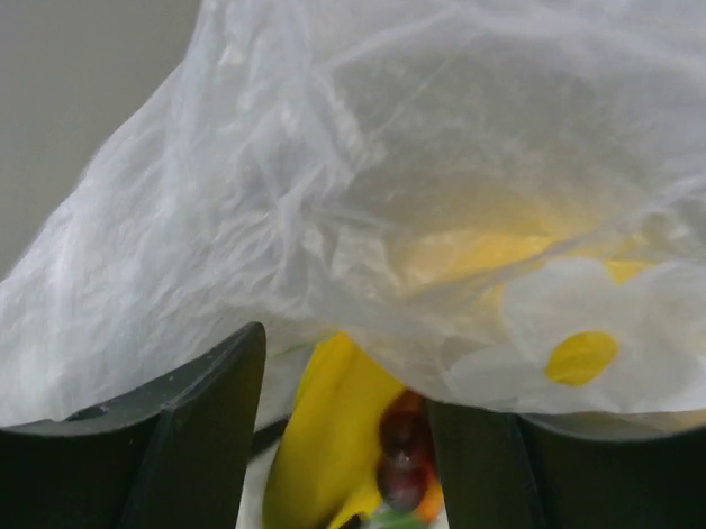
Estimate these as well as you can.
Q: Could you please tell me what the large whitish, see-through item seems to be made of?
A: It seems to be made of thin, translucent plastic.
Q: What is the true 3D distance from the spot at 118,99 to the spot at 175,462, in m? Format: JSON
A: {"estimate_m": 0.208}
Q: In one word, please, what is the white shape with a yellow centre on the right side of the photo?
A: Flower
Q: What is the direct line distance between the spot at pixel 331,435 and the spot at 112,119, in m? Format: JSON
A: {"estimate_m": 0.188}
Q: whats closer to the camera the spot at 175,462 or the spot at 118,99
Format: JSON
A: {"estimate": "spot at 175,462"}
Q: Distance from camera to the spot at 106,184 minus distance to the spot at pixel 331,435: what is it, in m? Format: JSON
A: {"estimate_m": 0.055}
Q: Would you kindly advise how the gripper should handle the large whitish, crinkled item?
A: Pinch a loose fold of it firmly and lift slowly, so that it doesn't slip or tear.
